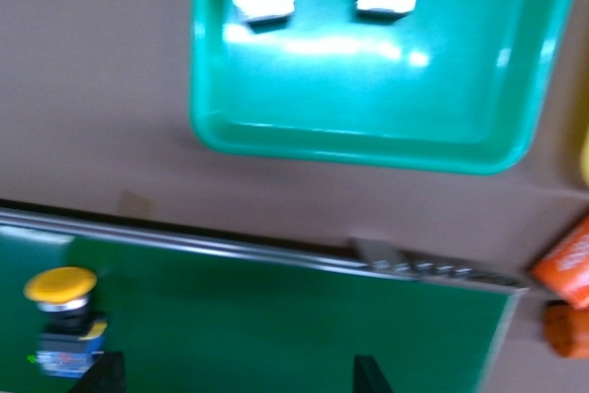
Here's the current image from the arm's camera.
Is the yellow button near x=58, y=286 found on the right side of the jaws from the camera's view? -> No
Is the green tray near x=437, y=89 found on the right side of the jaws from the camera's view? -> Yes
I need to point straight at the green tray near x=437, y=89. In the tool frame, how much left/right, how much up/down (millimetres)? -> right 144, then up 146
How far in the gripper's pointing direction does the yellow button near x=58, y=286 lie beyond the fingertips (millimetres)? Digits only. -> 106
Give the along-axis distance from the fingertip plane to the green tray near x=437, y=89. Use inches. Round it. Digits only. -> 6
